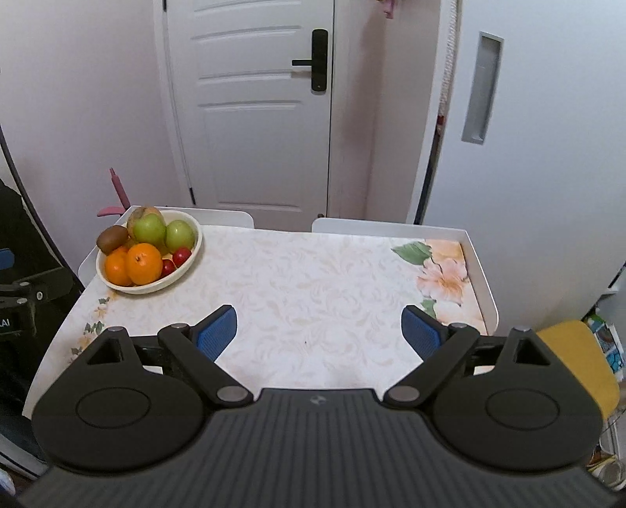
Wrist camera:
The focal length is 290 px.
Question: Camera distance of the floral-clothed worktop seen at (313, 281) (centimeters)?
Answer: 43.7

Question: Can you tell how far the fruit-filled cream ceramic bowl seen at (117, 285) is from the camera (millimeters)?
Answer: 373

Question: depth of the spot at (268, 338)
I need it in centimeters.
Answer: 35.9

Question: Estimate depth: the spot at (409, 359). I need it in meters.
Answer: 0.336

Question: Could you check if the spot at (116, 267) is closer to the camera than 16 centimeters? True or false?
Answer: False

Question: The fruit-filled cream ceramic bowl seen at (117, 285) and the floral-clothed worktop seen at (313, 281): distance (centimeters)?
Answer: 31.0

